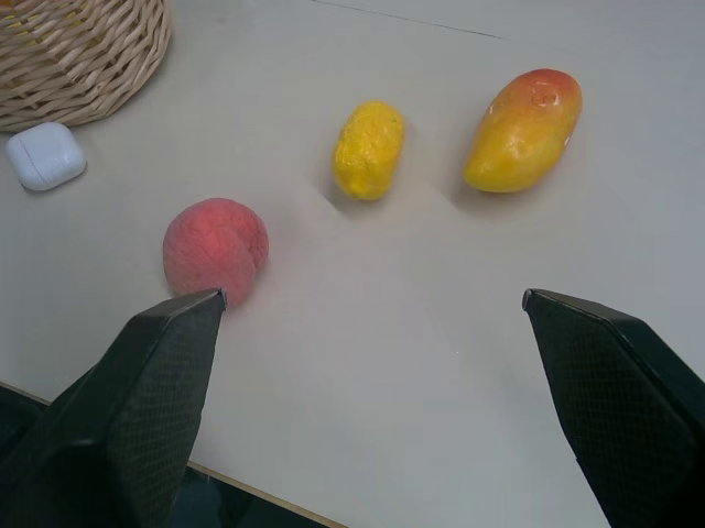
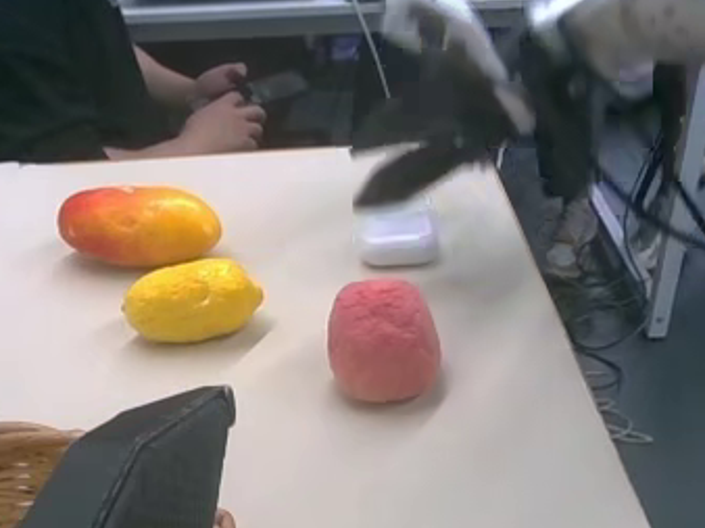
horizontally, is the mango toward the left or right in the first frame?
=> right
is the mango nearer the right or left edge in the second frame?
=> left
